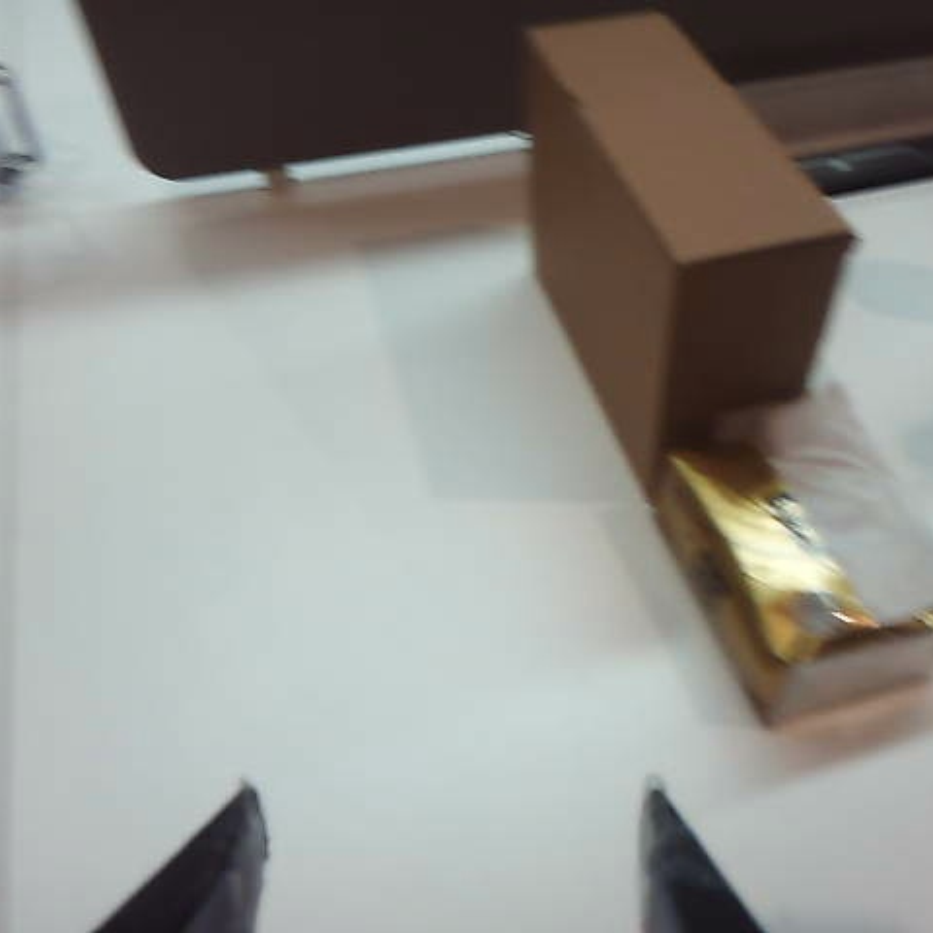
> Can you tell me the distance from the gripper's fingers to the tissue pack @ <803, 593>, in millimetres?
The gap is 348 millimetres.
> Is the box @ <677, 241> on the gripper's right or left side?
Right.
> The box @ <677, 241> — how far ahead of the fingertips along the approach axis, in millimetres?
Around 338 millimetres forward.
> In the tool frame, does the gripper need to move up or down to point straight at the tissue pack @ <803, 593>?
Move down.
